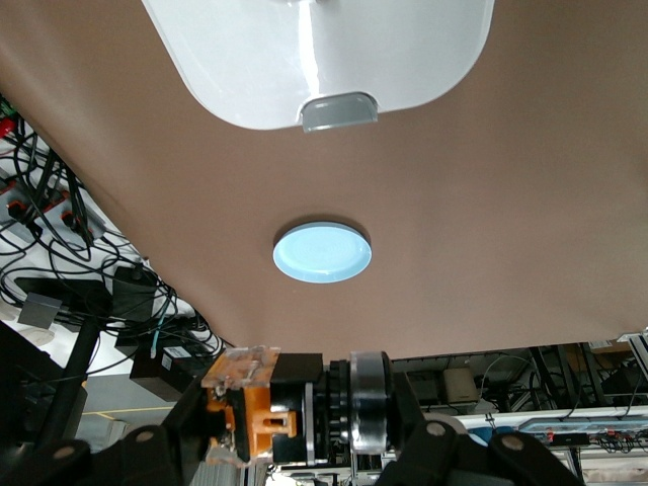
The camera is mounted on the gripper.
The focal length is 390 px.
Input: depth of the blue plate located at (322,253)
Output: 76.5cm
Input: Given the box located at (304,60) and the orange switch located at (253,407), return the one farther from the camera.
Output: The box
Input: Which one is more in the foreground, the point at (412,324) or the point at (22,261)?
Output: The point at (22,261)
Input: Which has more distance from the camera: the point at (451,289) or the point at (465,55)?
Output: The point at (451,289)
